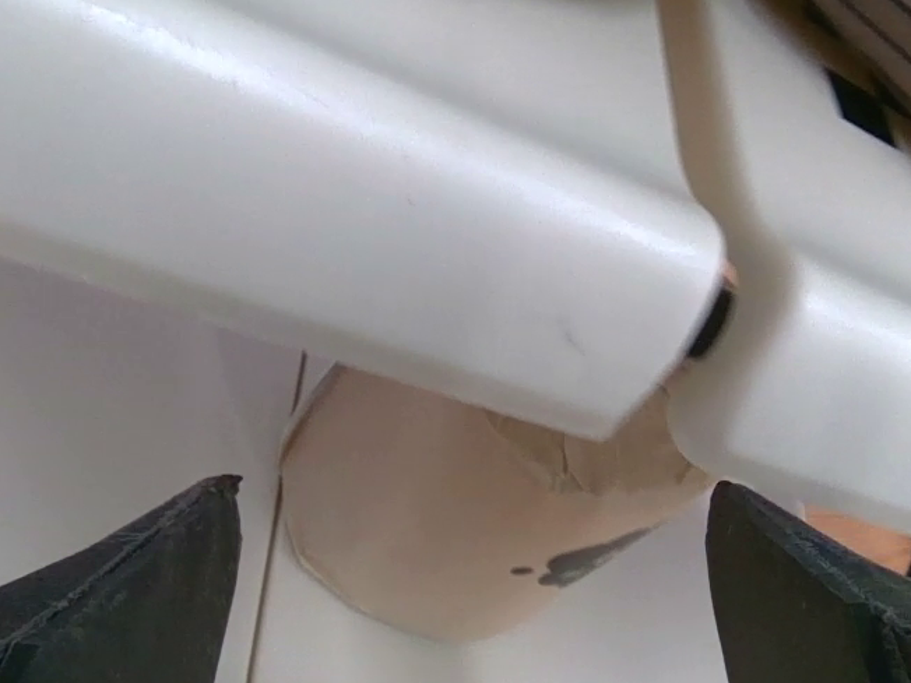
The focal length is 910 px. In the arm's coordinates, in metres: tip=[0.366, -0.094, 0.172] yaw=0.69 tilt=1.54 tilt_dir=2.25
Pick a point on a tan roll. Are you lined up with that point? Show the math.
Tan roll: at (421, 563)
Spot straight below the gripper: (472, 509)
Error right in the image ≈ 0.030 m (measured parallel to the ground, though from here the point appears left of the landing spot)
Error up in the image ≈ 0.039 m (measured parallel to the ground, though from here the point appears below the landing spot)
Image right, in the arm's axes = (cos(yaw), sin(yaw)) = (cos(0.69), sin(0.69)) = (0.771, 0.637)
Image up, in the arm's axes = (-sin(yaw), cos(yaw)) = (-0.637, 0.771)
Move = error right × image right + error up × image up = 0.030 × (0.771, 0.637) + 0.039 × (-0.637, 0.771) = (-0.002, 0.049) m
New position = tip + move = (0.366, -0.094) + (-0.002, 0.049) = (0.364, -0.045) m
Length of the move = √((-0.002)² + 0.049²) = 0.049 m
Lined up (within 0.02 m)? 0.049 ≥ 0.02, so no
